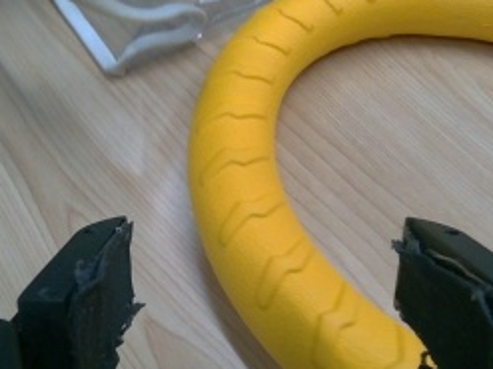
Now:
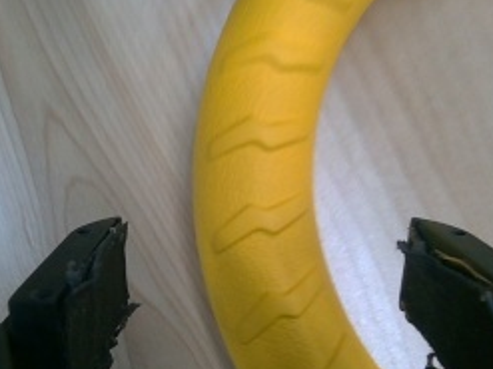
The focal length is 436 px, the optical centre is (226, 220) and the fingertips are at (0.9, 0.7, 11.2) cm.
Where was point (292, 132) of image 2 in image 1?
[257, 153]
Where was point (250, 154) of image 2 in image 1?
[231, 170]
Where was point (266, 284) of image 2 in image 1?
[268, 251]
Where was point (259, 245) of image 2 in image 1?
[255, 226]
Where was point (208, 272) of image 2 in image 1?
[221, 266]
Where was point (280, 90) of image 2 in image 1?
[241, 129]
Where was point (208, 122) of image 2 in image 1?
[196, 160]
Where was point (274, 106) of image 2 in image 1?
[240, 139]
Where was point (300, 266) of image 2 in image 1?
[290, 235]
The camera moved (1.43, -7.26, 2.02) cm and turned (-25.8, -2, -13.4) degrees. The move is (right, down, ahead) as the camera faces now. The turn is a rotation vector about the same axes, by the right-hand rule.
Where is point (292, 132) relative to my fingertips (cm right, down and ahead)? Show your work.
Match in image 1: (257, 153)
Lens distortion: small
Without the rotation = (257, 153) rotated by (25.8, 2, 13.4) degrees = (324, -65)
Parallax in y = -65 - 132 = -197 px
Pixels from centre = -65 - 220 = -285 px
Depth = (focal length * move down - pixels from centre * move ahead) / parallax = (436 * (-7.26) - (-285) * 2.02) / (-197) = (-3165.36 - (-575.7)) / (-197) = -2589.66 / (-197) = 13.1 cm
Right of the camera = (x - centre x) * depth / focal length = (292 - 226) * 13.1 / 436 = 2.0 cm
Down from the camera = (y - centre y) * depth / focal length = (132 - 220) * 13.1 / 436 = -2.6 cm
From the fingertips = (right, down, depth) - fingertips = (2.0, -2.6, 13.1) - (0.9, 0.7, 11.2) = (1.1, -3.3, 1.9) cm
Would the fingertips close on that exact spot? no
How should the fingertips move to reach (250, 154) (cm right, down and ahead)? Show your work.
Match in image 1: (231, 170)
Lens distortion: small
Without the rotation = (231, 170) rotated by (25.8, 2, 13.4) degrees = (288, -49)
Parallax in y = -49 - 154 = -203 px
Pixels from centre = -49 - 220 = -269 px
Depth = (focal length * move down - pixels from centre * move ahead) / parallax = (436 * (-7.26) - (-269) * 2.02) / (-203) = (-3165.36 - (-543.38)) / (-203) = -2621.98 / (-203) = 12.9 cm
Right of the camera = (x - centre x) * depth / focal length = (250 - 226) * 12.9 / 436 = 0.7 cm
Down from the camera = (y - centre y) * depth / focal length = (154 - 220) * 12.9 / 436 = -2.0 cm
From the fingertips = (right, down, depth) - fingertips = (0.7, -2.0, 12.9) - (0.9, 0.7, 11.2) = (-0.2, -2.7, 1.7) cm
Would the fingertips close on that exact spot? no
